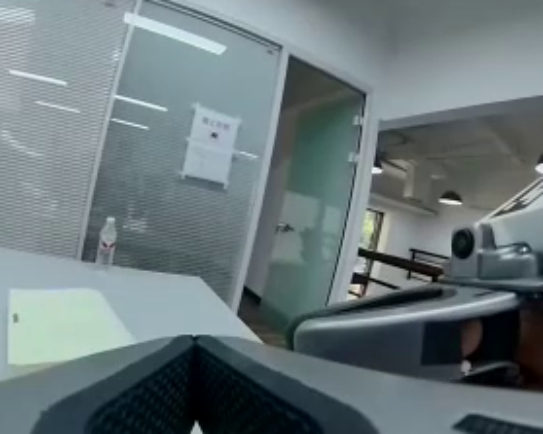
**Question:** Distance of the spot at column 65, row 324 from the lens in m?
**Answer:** 0.50 metres.

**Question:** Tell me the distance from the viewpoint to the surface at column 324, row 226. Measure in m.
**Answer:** 2.64 metres.

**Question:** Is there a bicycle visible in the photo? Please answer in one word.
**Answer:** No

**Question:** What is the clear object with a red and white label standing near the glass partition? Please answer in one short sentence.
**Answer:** It is a plastic bottle.

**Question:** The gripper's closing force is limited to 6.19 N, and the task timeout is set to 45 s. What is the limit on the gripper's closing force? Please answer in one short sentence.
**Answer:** The gripper's closing force is limited to 6.19 N.

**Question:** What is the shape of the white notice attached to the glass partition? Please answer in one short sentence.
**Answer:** The notice is rectangular.

